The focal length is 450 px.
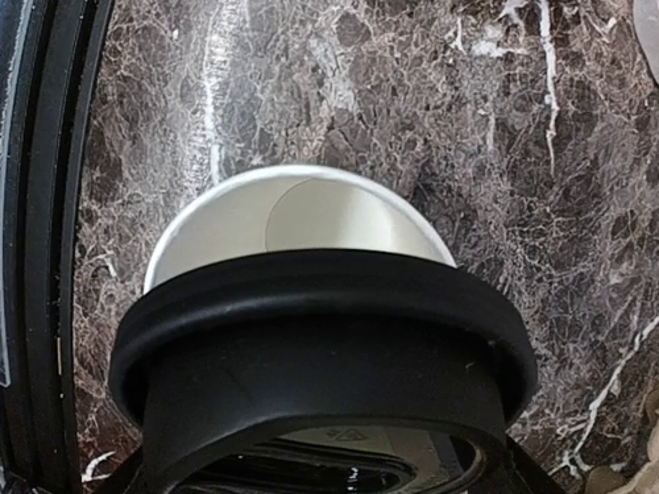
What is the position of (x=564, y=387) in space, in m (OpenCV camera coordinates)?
(0.139, 0.085, 0.235)

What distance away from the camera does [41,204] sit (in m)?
0.23

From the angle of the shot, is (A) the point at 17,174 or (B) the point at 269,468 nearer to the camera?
(B) the point at 269,468

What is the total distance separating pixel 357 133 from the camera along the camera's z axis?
0.21m

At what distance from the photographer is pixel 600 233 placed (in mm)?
211

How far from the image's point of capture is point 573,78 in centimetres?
19.2

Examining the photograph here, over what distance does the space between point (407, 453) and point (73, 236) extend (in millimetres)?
228

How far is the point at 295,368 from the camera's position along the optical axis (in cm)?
5.7

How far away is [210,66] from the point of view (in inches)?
8.01

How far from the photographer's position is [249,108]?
20.8 cm

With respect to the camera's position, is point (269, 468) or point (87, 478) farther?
point (87, 478)

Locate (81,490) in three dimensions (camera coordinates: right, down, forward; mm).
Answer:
(-198, 198, 289)

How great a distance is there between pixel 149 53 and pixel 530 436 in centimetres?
30.9

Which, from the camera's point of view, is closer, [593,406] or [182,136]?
[182,136]

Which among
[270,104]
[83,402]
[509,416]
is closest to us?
[509,416]

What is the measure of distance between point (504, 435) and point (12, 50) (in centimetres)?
29.3

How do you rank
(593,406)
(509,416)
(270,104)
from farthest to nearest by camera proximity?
(593,406)
(270,104)
(509,416)

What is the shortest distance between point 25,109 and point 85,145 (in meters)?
0.05

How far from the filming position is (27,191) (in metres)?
0.23

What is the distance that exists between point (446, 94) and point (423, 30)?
0.03 meters

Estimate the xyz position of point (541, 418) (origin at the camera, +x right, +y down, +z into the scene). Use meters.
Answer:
(0.128, 0.105, 0.241)

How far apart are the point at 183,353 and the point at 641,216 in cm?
24.1

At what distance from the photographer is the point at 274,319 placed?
60 mm
